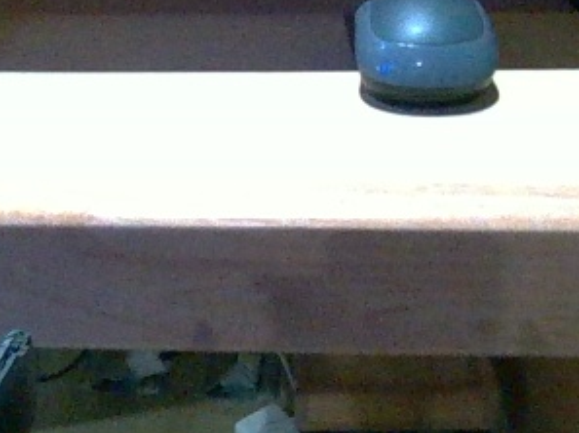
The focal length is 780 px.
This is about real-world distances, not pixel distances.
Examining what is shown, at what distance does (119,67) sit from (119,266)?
6.15 inches

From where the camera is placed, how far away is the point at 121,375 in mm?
1114

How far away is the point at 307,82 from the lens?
0.32m

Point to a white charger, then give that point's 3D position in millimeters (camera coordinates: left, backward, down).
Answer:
(266, 432), at (31, -1023, 280)

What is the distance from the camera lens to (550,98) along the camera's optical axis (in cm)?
30.4

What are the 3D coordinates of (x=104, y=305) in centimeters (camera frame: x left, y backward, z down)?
(5.0, -20.8, 2.4)

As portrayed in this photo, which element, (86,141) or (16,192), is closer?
(16,192)

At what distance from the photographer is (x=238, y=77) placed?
0.32 meters

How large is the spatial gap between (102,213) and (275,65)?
0.509 feet

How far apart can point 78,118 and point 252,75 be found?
0.07m

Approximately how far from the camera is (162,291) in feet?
0.67

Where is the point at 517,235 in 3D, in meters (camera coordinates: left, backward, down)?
(-0.056, -0.193, 0.004)

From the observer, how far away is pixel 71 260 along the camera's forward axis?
0.660ft

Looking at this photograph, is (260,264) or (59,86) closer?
(260,264)

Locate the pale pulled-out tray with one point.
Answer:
[49,129]

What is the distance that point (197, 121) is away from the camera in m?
0.29

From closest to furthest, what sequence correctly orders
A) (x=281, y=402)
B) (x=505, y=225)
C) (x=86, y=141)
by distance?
(x=505, y=225), (x=86, y=141), (x=281, y=402)

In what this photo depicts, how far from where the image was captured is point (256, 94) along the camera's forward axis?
1.011 ft

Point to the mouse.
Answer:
[427,43]

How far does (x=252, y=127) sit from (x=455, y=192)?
0.344 ft
